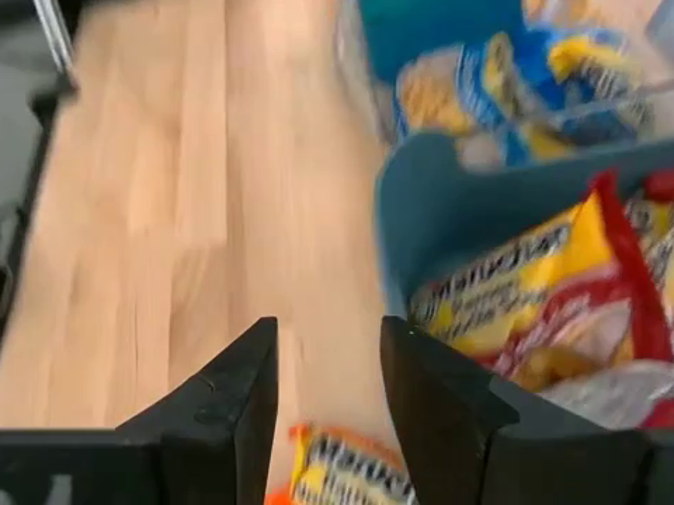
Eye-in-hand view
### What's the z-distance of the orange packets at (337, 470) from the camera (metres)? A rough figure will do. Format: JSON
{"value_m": 0.24}

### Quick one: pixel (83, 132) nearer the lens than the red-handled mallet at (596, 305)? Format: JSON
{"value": null}

